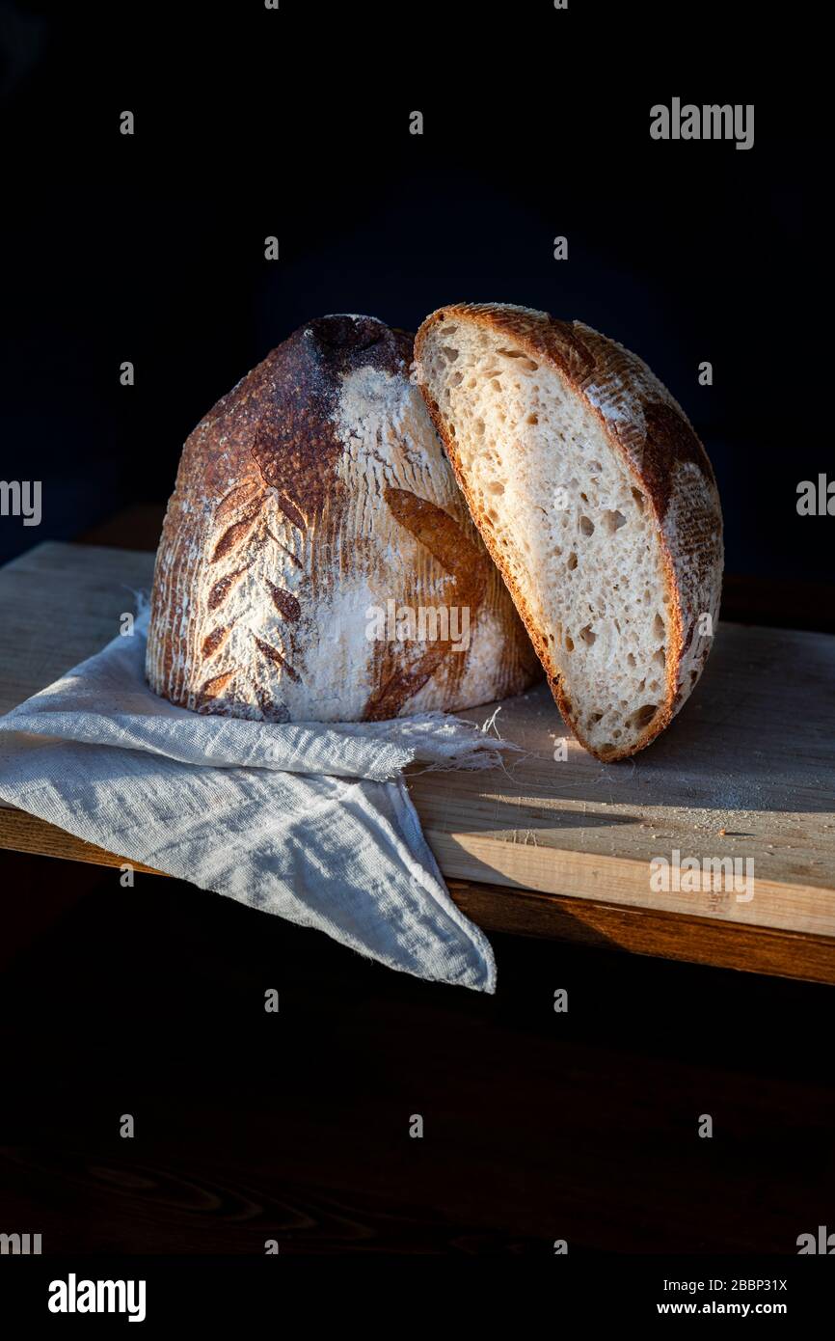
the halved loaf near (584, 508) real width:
11 centimetres
